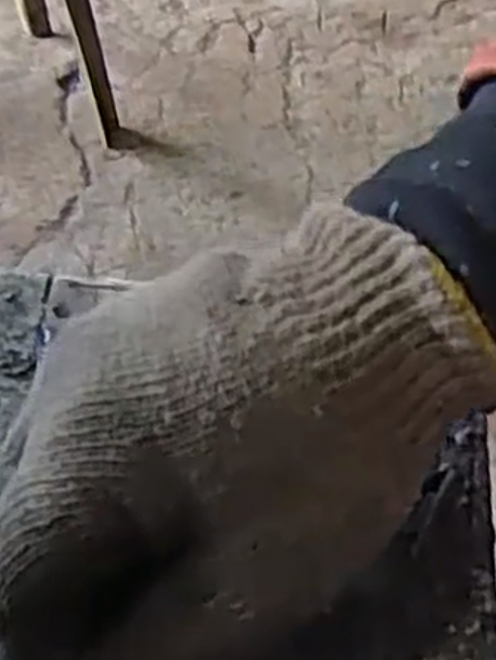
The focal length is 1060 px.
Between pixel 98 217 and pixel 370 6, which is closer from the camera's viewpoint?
pixel 98 217

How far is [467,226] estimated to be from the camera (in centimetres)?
24.8

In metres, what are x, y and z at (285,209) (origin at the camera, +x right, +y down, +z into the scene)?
(0.055, -0.175, 1.533)

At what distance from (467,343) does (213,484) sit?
0.065 m

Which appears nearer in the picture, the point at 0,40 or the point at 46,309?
the point at 46,309

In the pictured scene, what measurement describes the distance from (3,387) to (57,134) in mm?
1335

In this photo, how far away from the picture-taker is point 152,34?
172.8 centimetres

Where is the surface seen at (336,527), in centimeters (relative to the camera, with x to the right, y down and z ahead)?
(2.0, 4.4, 24.4)

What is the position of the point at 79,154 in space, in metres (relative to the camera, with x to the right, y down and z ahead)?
(-0.257, -0.267, 1.596)

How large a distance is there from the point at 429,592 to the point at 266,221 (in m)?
1.248

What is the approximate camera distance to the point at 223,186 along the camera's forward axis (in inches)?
61.10

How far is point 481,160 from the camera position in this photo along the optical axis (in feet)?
0.839

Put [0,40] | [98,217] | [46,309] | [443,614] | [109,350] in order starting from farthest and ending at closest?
[0,40], [98,217], [46,309], [443,614], [109,350]

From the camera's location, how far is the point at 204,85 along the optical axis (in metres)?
1.663

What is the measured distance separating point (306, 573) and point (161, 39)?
1.581 metres

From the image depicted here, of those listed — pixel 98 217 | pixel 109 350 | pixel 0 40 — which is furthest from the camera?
pixel 0 40

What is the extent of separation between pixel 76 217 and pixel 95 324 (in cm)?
129.9

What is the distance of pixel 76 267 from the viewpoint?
147.5cm

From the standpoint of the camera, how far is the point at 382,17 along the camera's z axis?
1.747m

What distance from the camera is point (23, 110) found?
5.371 feet

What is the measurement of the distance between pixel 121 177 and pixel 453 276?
1.353m

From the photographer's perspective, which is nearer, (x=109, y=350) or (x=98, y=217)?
(x=109, y=350)

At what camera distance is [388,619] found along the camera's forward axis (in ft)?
0.964
